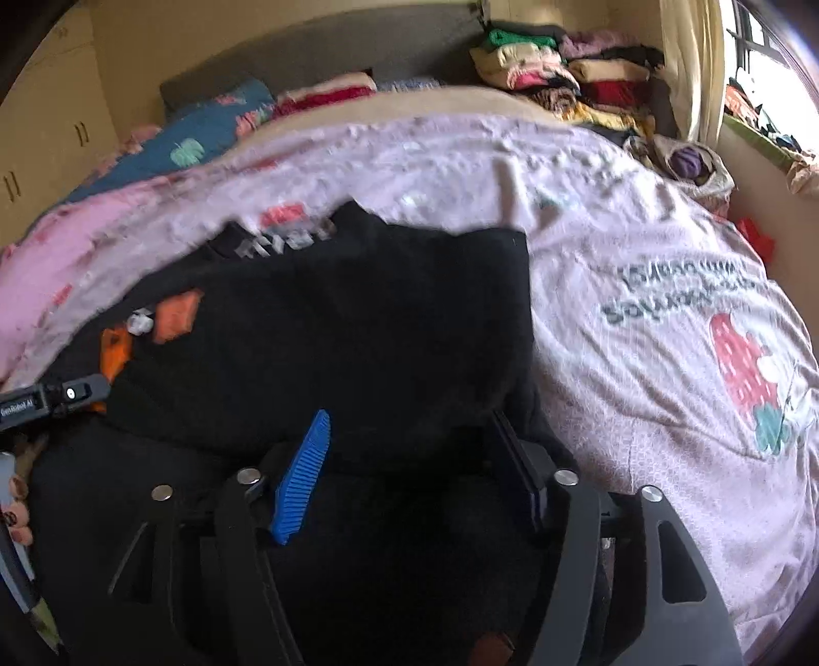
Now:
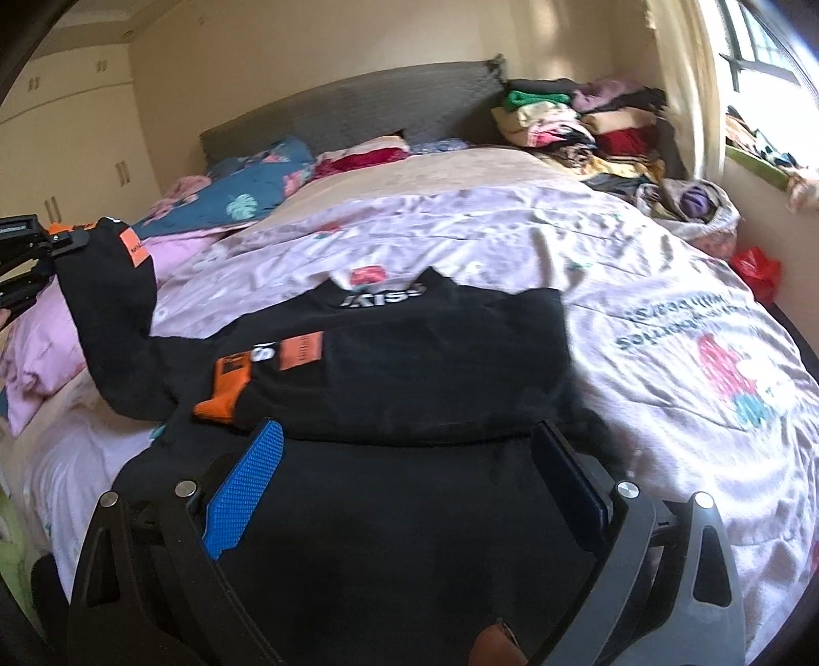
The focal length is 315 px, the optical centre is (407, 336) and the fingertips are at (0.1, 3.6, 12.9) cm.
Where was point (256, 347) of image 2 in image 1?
[132, 313]
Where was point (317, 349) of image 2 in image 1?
[189, 316]
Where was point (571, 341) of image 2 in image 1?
[536, 306]
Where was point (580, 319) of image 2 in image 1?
[551, 273]
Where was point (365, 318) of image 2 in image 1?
[251, 271]
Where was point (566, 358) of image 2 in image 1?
[524, 335]
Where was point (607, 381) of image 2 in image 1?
[586, 378]
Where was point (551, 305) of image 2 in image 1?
[507, 248]
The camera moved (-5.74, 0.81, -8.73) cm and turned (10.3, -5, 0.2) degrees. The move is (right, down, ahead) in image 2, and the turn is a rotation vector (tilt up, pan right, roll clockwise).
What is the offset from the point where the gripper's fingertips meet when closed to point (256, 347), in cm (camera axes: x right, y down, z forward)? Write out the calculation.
Match in image 1: (132, 313)
Lens distortion: too large to triangulate
Depth by eye ≈ 30.6 cm
Right of the camera ≈ -16.0 cm
Down from the camera ≈ 1.2 cm
From the fingertips = (right, down, depth) - fingertips = (-16.0, 1.2, 30.6) - (0.1, 3.6, 12.9) = (-16.1, -2.4, 17.7) cm
Would closing now pinch that exact spot? no
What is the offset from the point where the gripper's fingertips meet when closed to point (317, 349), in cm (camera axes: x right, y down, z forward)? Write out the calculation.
Match in image 1: (189, 316)
Lens distortion: too large to triangulate
Depth by eye ≈ 29.0 cm
Right of the camera ≈ -8.5 cm
Down from the camera ≈ 1.2 cm
From the fingertips = (right, down, depth) - fingertips = (-8.5, 1.2, 29.0) - (0.1, 3.6, 12.9) = (-8.6, -2.4, 16.1) cm
Would closing now pinch that exact spot? no
